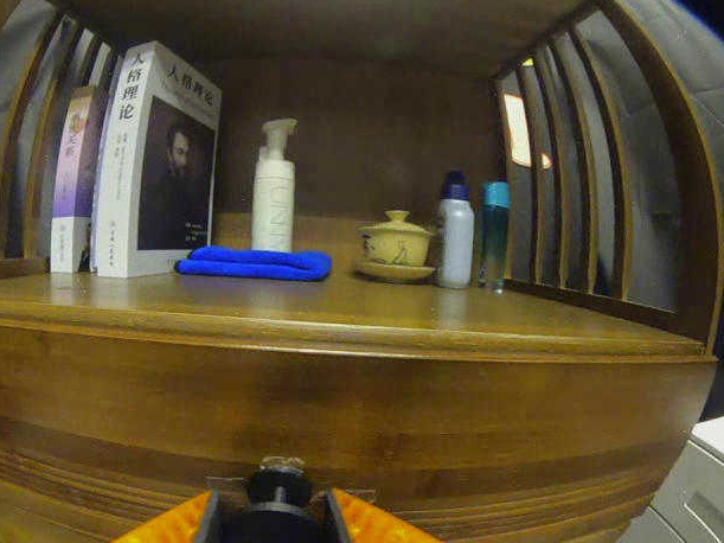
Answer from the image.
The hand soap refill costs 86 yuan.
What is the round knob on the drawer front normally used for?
Pulling the drawer open
So how far away from us is point (108, 476) in this picture? (Unit: millimeters)
119
How far into the scene is the dark round knob @ (273, 529), counting from the camera? (Unit: millimeters)
96
What's farther from the viewpoint: point (245, 286) or the white pump bottle @ (273, 191)?
white pump bottle @ (273, 191)
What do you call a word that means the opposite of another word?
An antonym
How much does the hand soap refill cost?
86 yuan
What's the camera depth reading for the saucer @ (397, 273)? (Unit: millimeters)
388
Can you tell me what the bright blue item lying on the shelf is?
It is a folded blue cloth.
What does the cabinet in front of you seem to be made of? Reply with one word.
Wood
